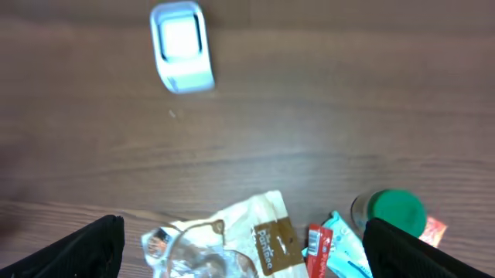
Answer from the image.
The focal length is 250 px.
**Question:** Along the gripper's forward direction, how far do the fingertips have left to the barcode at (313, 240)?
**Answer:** 19.6 cm

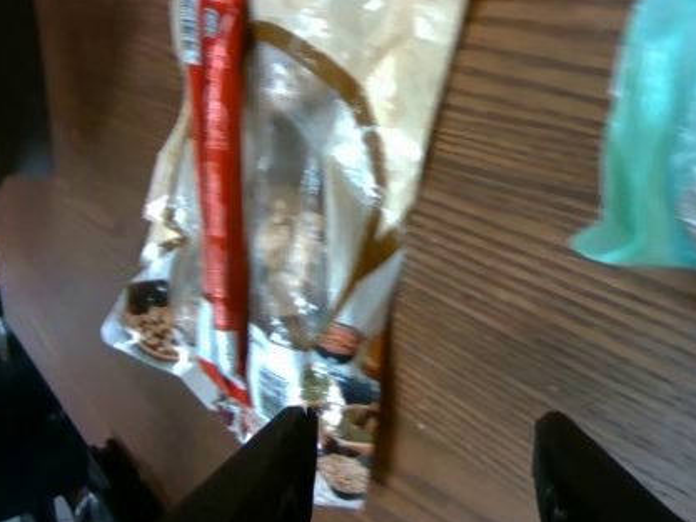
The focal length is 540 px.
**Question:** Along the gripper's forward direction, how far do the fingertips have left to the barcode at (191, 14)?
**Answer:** 9.9 cm

